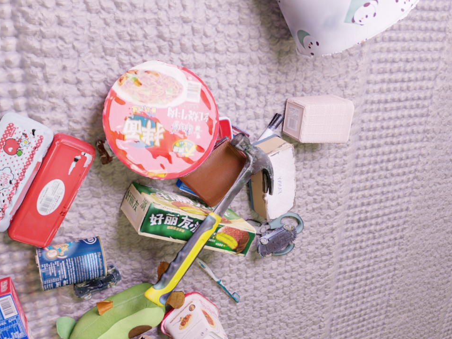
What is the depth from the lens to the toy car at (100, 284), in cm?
82.8
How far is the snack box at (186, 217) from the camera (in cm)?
82.2
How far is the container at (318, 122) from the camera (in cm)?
88.5
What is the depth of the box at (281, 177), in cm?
89.4
